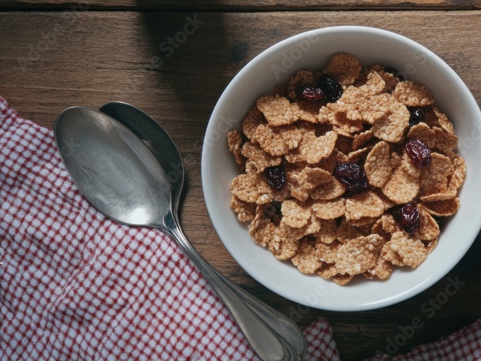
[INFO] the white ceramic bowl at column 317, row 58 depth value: 41.9 cm
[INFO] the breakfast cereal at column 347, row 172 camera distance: 41.0 cm
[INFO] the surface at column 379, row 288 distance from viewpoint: 40.8 cm
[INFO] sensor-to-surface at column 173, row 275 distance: 44.7 cm
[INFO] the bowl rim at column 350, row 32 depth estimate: 40.2 cm
